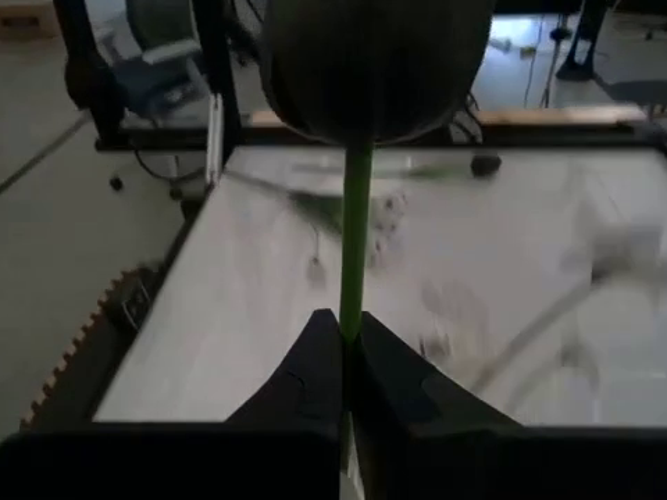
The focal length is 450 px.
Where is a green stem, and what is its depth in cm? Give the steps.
Pixel: (357, 172)
Endpoints: (346, 345), (359, 146)
Size in pixels = √((359 − 346)² + (345 − 146)²) = 199 px
True size ≈ 3.8 cm
Distance = focal length × true size / size in pixels = 450 × 3.8 / 199 = 8.6 cm
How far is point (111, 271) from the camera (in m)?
1.911
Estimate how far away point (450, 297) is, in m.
0.521
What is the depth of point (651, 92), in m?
2.839
